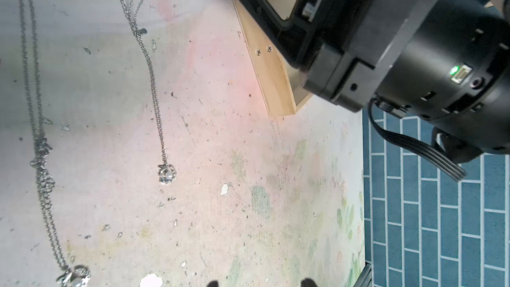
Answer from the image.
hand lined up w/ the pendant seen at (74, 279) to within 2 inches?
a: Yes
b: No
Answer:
b
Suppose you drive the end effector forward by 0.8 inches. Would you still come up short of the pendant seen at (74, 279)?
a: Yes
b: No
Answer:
a
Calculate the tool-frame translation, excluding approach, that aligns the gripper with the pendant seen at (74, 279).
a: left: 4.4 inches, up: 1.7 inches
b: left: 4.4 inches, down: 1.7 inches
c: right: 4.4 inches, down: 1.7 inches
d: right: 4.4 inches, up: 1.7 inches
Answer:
b
